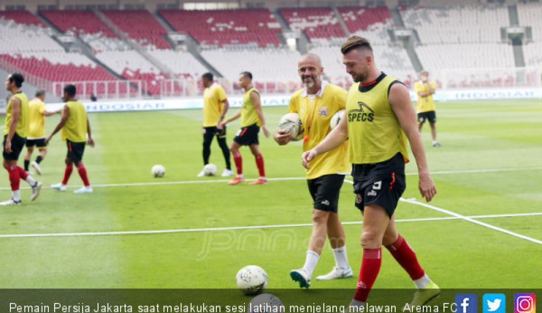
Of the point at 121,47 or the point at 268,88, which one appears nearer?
the point at 268,88

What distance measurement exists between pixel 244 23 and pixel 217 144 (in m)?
45.4

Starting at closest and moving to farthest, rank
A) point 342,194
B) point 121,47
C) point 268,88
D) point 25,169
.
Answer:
point 342,194 < point 25,169 < point 268,88 < point 121,47

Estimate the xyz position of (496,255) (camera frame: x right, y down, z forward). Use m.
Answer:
(2.60, 1.14, 8.79)

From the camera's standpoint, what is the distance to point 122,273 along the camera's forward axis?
8211 millimetres

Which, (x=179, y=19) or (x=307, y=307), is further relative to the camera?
(x=179, y=19)

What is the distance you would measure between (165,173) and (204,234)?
7746 millimetres

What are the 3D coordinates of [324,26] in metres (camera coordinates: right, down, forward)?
(4.95, -12.03, 70.69)

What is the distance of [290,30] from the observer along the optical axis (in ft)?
228

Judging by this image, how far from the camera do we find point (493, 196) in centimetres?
1327

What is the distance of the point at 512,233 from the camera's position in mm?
10023

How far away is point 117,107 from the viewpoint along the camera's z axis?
161ft

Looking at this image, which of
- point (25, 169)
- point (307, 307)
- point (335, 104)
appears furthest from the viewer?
point (25, 169)

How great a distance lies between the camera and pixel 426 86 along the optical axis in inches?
906

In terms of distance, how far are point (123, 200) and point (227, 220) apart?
318 cm

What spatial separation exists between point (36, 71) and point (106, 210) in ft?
152

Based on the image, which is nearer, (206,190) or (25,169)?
(206,190)

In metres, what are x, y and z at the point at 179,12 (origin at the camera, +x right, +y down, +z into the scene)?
(-8.29, -12.96, 68.81)

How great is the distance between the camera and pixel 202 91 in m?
51.7

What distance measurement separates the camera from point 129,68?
5997 cm

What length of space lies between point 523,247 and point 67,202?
8056 millimetres

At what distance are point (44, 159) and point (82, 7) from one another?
4810 cm

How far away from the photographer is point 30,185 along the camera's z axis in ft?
45.3
